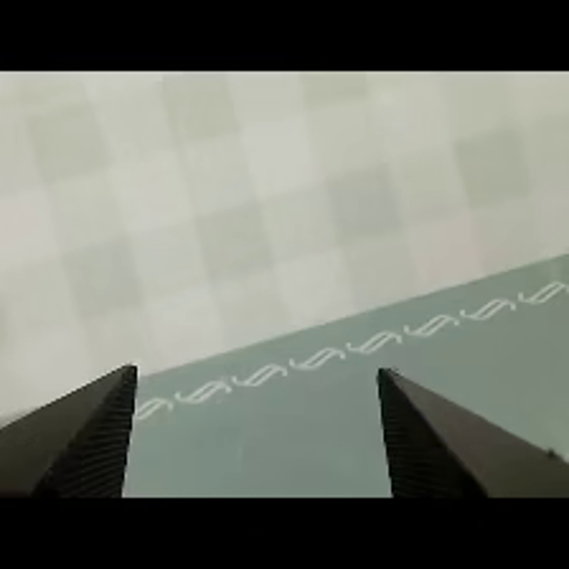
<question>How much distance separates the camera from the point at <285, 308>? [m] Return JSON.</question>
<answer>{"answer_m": 0.352}</answer>
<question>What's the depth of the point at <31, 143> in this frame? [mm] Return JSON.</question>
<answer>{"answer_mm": 344}</answer>
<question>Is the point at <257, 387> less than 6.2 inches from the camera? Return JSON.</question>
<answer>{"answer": false}</answer>
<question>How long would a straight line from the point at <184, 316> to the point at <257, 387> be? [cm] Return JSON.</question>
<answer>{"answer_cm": 5.9}</answer>
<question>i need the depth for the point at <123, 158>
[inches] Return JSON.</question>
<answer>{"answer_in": 13.6}</answer>
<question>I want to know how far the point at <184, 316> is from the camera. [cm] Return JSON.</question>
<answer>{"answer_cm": 35.1}</answer>
